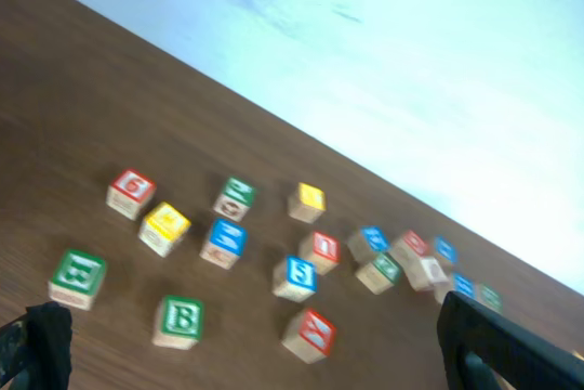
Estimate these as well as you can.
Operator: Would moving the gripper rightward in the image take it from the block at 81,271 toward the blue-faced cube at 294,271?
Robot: yes
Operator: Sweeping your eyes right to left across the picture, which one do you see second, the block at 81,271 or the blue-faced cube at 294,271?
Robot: the block
